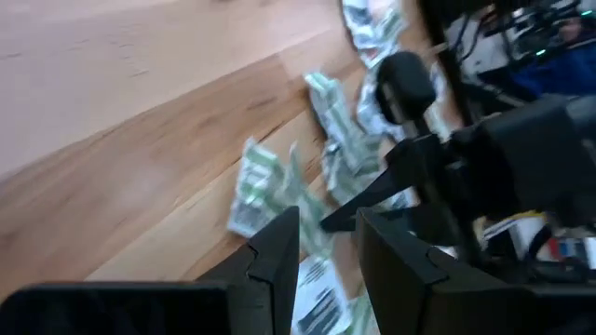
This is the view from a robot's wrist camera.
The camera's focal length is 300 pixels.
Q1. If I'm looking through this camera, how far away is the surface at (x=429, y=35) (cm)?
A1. 48.4 centimetres.

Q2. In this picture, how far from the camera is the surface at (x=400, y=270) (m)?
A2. 0.068 metres.

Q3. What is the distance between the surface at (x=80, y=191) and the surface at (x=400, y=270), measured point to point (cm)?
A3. 11.7 centimetres.

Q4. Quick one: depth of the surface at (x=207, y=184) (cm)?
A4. 15.4 centimetres.

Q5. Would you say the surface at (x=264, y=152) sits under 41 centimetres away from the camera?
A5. Yep.

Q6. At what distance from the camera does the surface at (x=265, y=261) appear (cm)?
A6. 6.5 centimetres.

